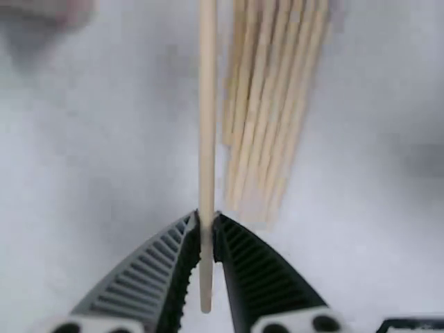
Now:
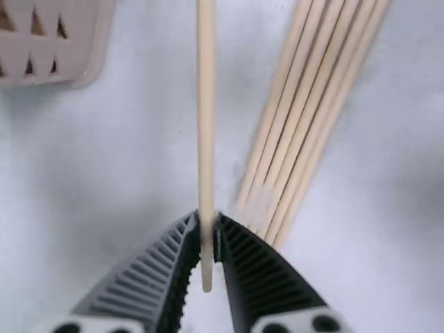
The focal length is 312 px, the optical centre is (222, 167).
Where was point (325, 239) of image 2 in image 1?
[329, 160]
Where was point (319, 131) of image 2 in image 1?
[307, 39]
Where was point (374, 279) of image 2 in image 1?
[389, 201]
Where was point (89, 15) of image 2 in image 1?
out of view
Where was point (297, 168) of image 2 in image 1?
[289, 83]
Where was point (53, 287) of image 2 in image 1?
[64, 244]
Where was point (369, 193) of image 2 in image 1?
[370, 102]
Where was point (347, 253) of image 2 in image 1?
[354, 174]
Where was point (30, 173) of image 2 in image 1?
[33, 126]
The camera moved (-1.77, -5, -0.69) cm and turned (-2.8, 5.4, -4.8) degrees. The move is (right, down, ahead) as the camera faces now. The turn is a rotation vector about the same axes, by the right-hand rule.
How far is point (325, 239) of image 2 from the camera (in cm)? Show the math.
In image 1: (329, 160)
Lens distortion: small
With the camera's turn undone = (329, 160) rotated by (2.8, -5.4, 4.8) degrees = (298, 153)
Disparity in y = 153 − 239 = -86 px
Pixels from centre = 153 − 167 = -14 px
Depth = (focal length × move down − pixels from centre × move ahead) ÷ disparity = (312 × (-5) − (-14) × (-0.69)) ÷ (-86) = (-1560 − 9.66) ÷ (-86) = -1569.66 ÷ (-86) = 18.3 cm
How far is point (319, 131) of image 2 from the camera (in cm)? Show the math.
In image 1: (307, 39)
Lens distortion: small
With the camera's turn undone = (307, 39) rotated by (2.8, -5.4, 4.8) degrees = (288, 30)
Disparity in y = 30 − 131 = -101 px
Pixels from centre = 30 − 167 = -137 px
Depth = (focal length × move down − pixels from centre × move ahead) ÷ disparity = (312 × (-5) − (-137) × (-0.69)) ÷ (-101) = (-1560 − 94.53) ÷ (-101) = -1654.53 ÷ (-101) = 16.4 cm
